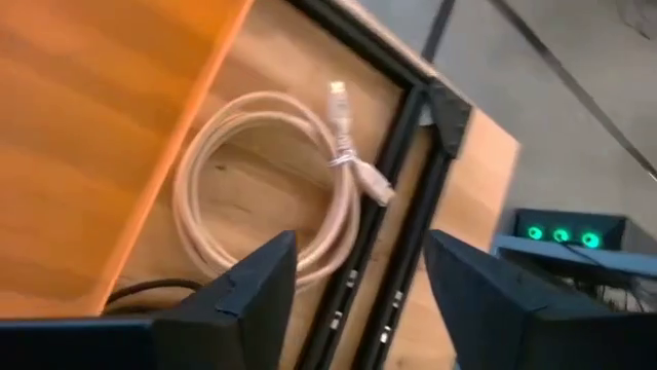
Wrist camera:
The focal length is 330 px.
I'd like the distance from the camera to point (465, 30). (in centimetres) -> It's roughly 156.7 centimetres from the lens.
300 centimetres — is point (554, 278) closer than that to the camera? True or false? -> true
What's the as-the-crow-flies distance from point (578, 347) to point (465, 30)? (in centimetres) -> It's about 179.7 centimetres.
